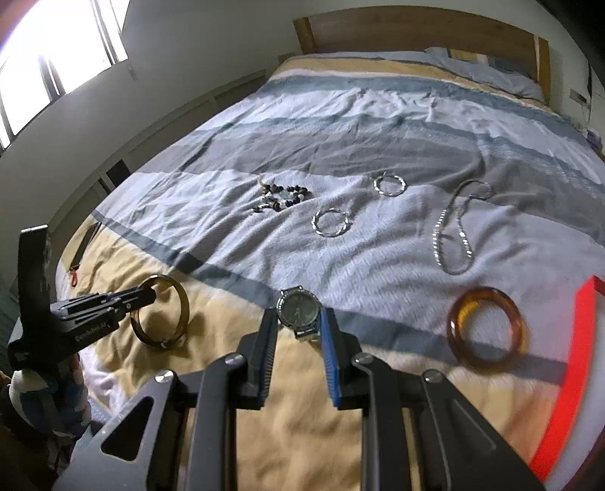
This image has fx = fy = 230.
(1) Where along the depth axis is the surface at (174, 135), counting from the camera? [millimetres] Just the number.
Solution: 1196
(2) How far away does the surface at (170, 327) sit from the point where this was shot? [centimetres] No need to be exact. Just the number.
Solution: 21
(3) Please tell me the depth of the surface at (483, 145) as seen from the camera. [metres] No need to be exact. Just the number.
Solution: 0.29
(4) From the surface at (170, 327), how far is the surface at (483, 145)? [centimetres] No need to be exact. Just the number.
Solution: 56
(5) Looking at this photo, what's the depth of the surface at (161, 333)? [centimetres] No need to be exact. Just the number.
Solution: 20
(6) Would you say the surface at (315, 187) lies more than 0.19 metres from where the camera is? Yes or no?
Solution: yes
